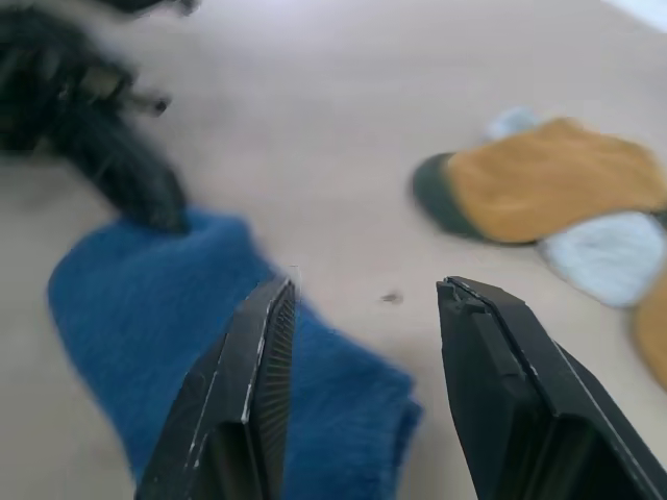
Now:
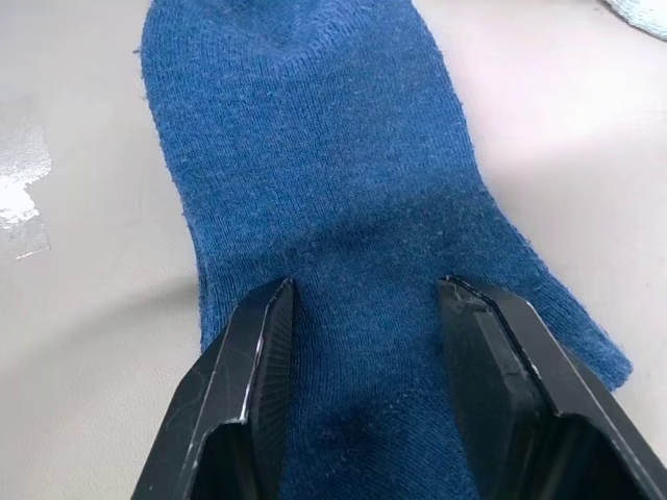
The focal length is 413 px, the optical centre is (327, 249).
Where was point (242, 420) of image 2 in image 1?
on the gripper
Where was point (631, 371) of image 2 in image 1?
out of view
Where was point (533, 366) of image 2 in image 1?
on the gripper
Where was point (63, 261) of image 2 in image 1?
hidden
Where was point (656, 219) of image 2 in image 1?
hidden
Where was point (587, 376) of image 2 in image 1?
on the gripper
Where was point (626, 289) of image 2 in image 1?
out of view
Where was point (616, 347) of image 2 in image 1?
out of view
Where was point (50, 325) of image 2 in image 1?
out of view
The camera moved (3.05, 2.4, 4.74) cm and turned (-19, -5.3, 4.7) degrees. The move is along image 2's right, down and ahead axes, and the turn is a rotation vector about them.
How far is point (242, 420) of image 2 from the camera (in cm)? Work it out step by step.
Same point in image 1: it moves with the camera, so can't triangulate
Estimated depth ≈ 5.7 cm
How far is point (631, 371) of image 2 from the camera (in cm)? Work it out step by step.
Same point in image 1: out of view, so can't triangulate
Estimated depth ≈ 9.6 cm
